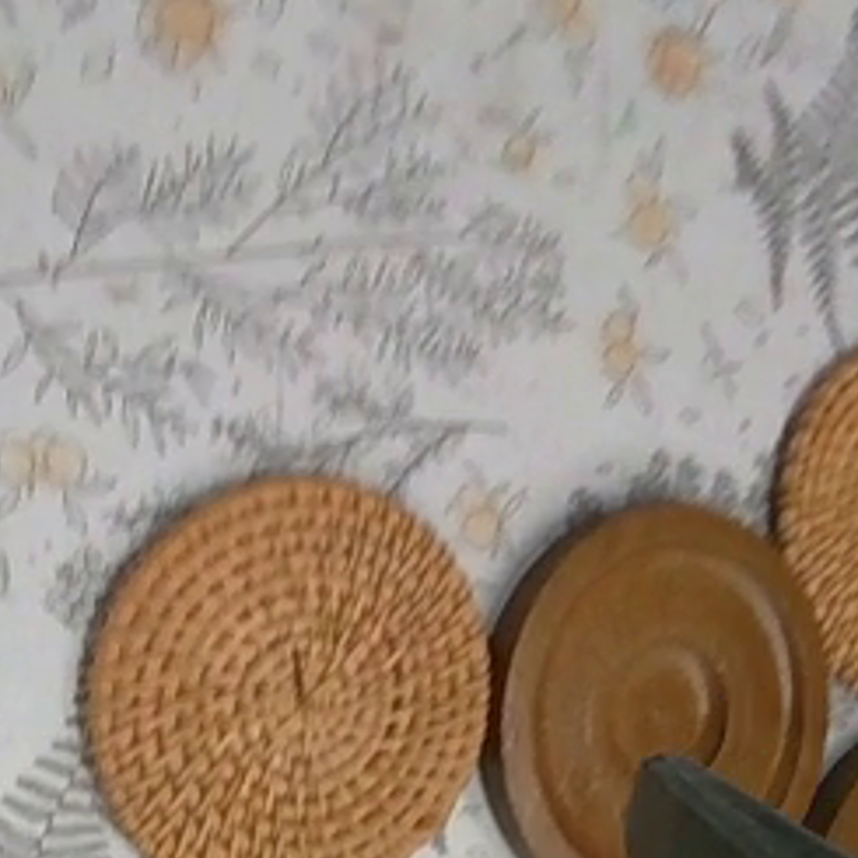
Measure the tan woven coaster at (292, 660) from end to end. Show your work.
Real span ≈ 9.7 cm
Endpoints: (138, 845), (440, 543)
Apparent span = sqrt((440 - 138)^2 + (845 - 543)^2) = 427 px
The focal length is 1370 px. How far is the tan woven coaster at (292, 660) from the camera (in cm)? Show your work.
Depth = focal length * real span / apparent span = 1370 * 9.7 / 427 = 31.1 cm
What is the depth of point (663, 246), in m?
0.356
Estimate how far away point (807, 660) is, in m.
0.369
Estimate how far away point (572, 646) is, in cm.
33.6
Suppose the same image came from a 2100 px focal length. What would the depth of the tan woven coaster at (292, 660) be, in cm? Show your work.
Depth = focal length * real span / apparent span = 2100 * 9.7 / 427 = 47.7 cm
